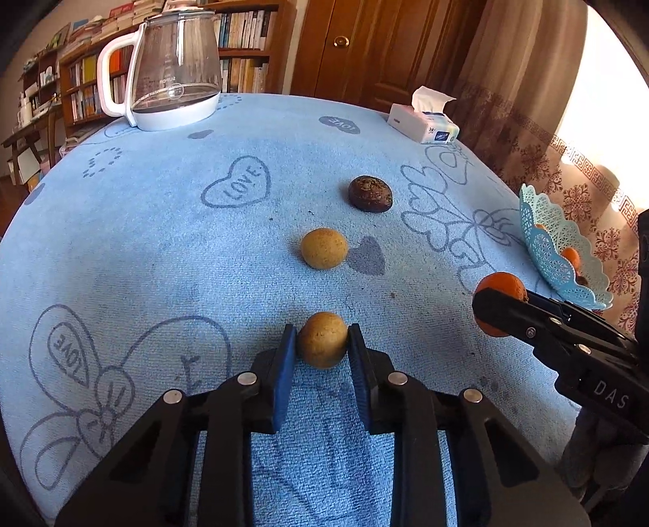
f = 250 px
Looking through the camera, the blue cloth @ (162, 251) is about 14 cm away.
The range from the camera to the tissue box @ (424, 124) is 36 cm.
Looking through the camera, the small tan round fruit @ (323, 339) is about 11 cm away.
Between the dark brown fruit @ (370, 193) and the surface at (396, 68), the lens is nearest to the dark brown fruit @ (370, 193).
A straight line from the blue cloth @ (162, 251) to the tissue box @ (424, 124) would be 43 cm long.
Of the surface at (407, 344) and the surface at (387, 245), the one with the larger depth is the surface at (387, 245).
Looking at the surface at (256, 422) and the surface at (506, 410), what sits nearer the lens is the surface at (256, 422).
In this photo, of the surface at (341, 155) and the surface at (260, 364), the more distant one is the surface at (341, 155).
